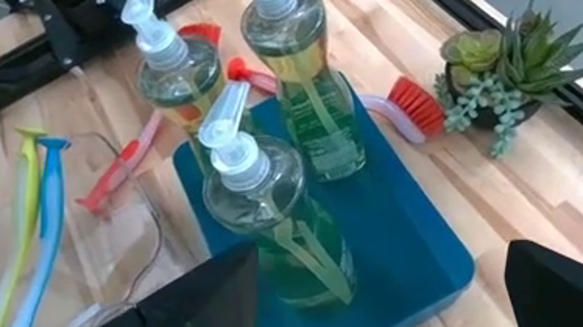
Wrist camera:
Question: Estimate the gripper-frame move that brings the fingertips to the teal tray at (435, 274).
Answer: Measured from the fingertips in the gripper frame, the teal tray at (435, 274) lies 7.0 centimetres to the right, 18.6 centimetres down and 28.9 centimetres forward.

